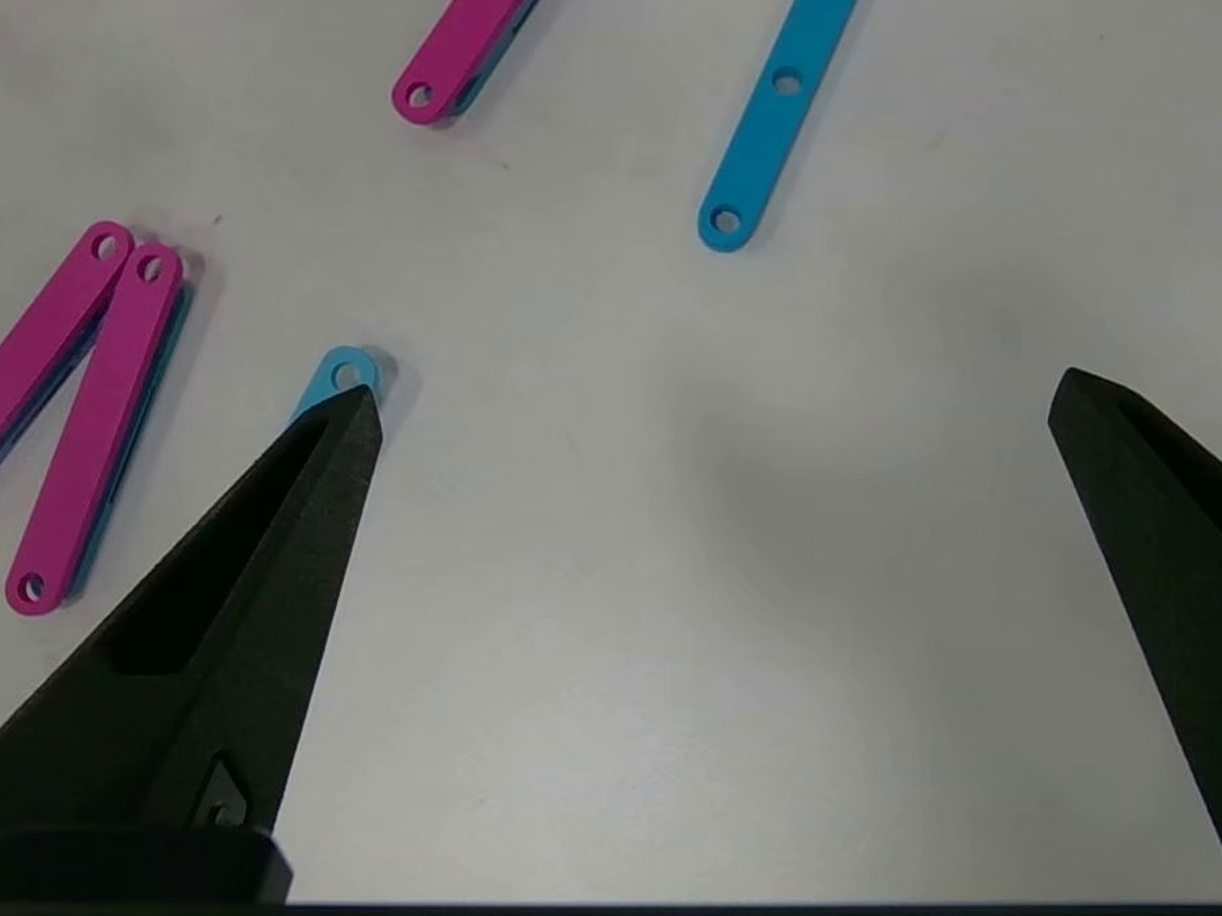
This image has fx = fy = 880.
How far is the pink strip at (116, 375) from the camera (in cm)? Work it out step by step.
Physical size ~ 12.8 cm
Opposite edges: (28, 614), (164, 246)
Apparent size = sqrt((164 - 28)**2 + (614 - 246)**2) = 392 px
Distance = focal length * physical size / apparent size = 880 * 12.8 / 392 = 28.7 cm
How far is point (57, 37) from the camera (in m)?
0.329
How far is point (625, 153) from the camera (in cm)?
29.2
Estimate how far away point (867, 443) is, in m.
0.267
